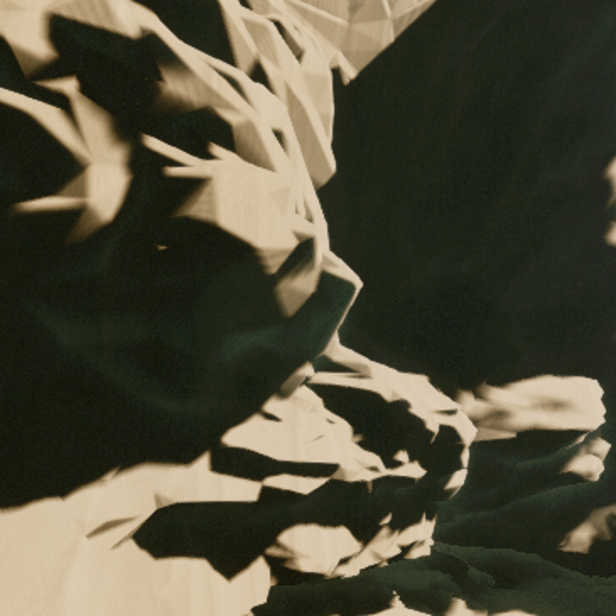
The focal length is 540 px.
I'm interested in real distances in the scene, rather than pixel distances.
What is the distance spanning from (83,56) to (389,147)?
13527mm

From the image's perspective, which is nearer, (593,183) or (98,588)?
(98,588)

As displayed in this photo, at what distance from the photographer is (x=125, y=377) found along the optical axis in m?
10.5

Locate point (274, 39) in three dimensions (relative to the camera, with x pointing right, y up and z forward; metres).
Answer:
(-0.79, 6.64, 13.90)

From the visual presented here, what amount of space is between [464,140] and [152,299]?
17054 mm

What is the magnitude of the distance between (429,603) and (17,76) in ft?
73.1

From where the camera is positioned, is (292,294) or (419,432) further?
(419,432)

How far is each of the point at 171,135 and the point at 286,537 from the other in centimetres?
1005

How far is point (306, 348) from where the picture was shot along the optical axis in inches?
569

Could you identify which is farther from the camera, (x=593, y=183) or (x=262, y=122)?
(x=593, y=183)

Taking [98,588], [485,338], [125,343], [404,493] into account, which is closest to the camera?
[98,588]

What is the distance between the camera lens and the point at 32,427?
9.10m

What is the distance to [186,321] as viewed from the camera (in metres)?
9.62

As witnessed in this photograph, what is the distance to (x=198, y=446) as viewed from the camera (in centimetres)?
1199

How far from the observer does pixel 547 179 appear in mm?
23215

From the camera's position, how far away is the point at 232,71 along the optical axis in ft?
33.5

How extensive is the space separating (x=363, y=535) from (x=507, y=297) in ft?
44.9

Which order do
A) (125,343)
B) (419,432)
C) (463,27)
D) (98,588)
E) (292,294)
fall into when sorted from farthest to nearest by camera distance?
(463,27) > (419,432) > (292,294) > (125,343) > (98,588)

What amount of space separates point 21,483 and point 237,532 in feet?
20.6

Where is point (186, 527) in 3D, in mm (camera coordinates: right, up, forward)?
(-2736, -5025, 12299)

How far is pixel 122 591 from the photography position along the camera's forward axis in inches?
368

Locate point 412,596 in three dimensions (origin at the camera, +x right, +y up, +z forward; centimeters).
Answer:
(438, -1203, 2163)

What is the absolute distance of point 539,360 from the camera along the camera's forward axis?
25.2 metres
